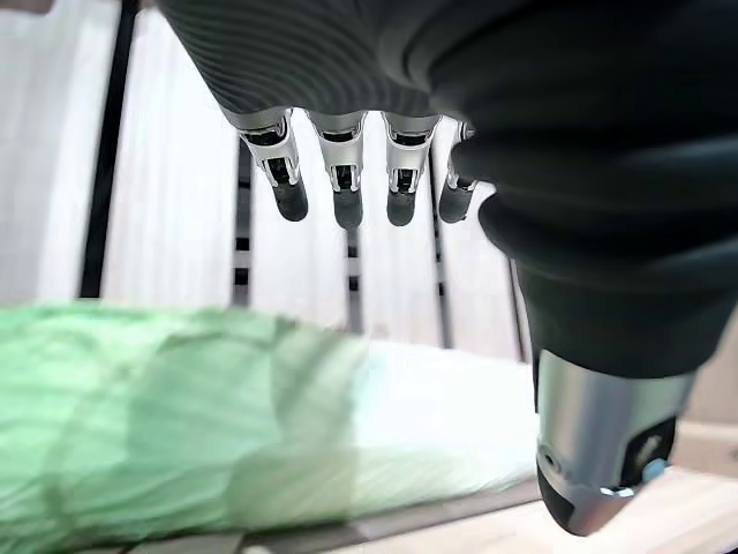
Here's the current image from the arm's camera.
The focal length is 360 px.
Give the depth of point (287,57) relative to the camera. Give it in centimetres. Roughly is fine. 7
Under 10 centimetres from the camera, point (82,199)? no
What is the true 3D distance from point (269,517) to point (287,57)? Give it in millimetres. 163
